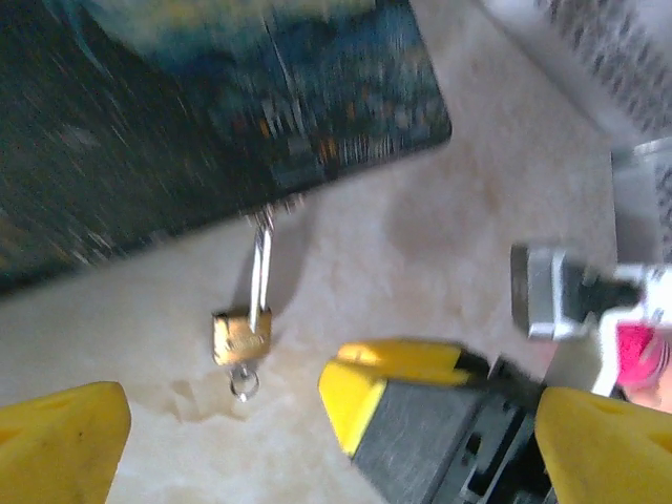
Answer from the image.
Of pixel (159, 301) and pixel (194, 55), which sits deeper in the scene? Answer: Pixel (159, 301)
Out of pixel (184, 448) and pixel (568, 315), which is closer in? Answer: Pixel (568, 315)
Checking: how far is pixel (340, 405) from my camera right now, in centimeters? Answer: 17.1 cm
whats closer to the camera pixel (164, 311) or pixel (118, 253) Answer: Pixel (118, 253)
